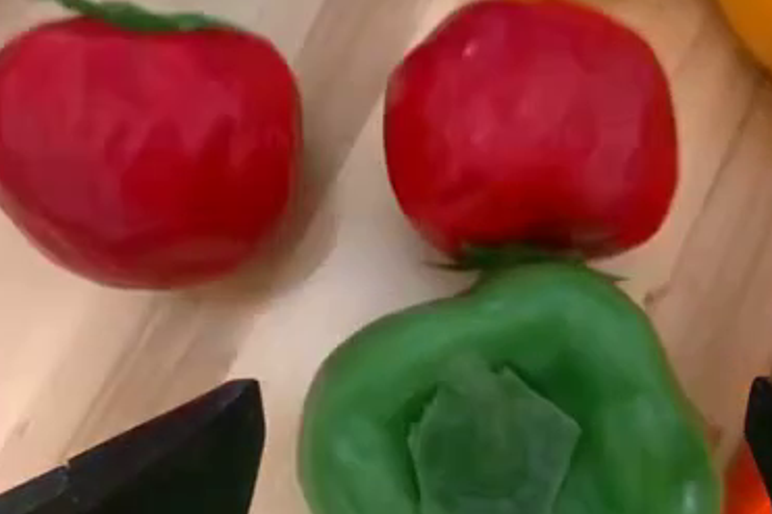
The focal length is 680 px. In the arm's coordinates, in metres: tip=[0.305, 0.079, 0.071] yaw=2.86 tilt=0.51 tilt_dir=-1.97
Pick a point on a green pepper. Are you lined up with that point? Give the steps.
Green pepper: pixel (508, 477)
Spot straight below the gripper: (501, 413)
Error right in the image ≈ 0.001 m
Error up in the image ≈ -0.011 m
Image right, in the arm's axes = (cos(yaw), sin(yaw)) = (cos(2.86), sin(2.86)) = (-0.961, 0.278)
Image up, in the arm's axes = (-sin(yaw), cos(yaw)) = (-0.278, -0.961)
Move = error right × image right + error up × image up = 0.001 × (-0.961, 0.278) + (-0.011) × (-0.278, -0.961) = (0.002, 0.011) m
Target = tip + move = (0.305, 0.079) + (0.002, 0.011) = (0.307, 0.090) m
Length of the move = √(0.002² + 0.011²) = 0.011 m
Lined up (within 0.02 m)? 0.011 < 0.02, so yes
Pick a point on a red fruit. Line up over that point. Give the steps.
Red fruit: pixel (531, 136)
Spot straight below the gripper: (501, 413)
Error right in the image ≈ 0.008 m
Error up in the image ≈ 0.054 m
Image right, in the arm's axes = (cos(yaw), sin(yaw)) = (cos(2.86), sin(2.86)) = (-0.961, 0.278)
Image up, in the arm's axes = (-sin(yaw), cos(yaw)) = (-0.278, -0.961)
Move = error right × image right + error up × image up = 0.008 × (-0.961, 0.278) + 0.054 × (-0.278, -0.961) = (-0.023, -0.050) m
Target = tip + move = (0.305, 0.079) + (-0.023, -0.050) = (0.282, 0.029) m
Length of the move = √((-0.023)² + (-0.050)²) = 0.055 m
Lined up to begin with (within 0.02 m)? 0.055 ≥ 0.02, so no
